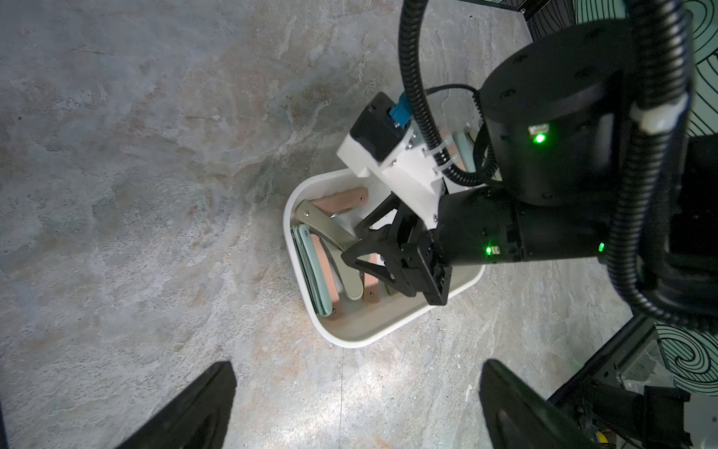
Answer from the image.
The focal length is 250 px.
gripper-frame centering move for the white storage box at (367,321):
Right 0.6 inches, down 4.9 inches.
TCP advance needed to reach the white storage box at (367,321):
5.6 inches.
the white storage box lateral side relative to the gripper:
Right.
